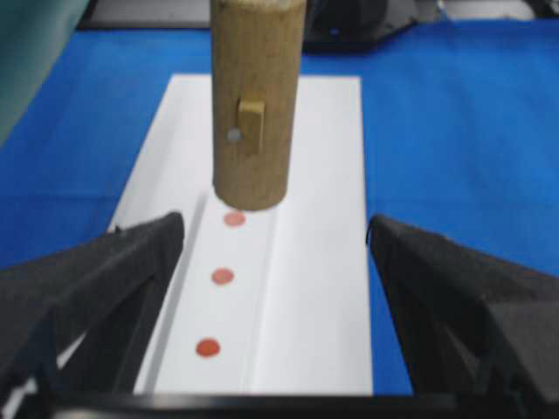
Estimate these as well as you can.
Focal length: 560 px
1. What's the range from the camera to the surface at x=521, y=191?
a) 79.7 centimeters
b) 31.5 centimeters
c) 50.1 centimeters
c)
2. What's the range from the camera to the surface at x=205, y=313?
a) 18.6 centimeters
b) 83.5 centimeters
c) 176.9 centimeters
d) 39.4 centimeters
d)
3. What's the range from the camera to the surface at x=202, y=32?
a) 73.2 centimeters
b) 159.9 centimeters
a)
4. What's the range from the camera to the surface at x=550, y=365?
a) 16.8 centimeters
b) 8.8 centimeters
b)
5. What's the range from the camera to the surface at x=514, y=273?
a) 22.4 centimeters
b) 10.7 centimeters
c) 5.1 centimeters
b)
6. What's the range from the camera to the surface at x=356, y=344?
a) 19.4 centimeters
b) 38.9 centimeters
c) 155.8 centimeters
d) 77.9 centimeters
b)
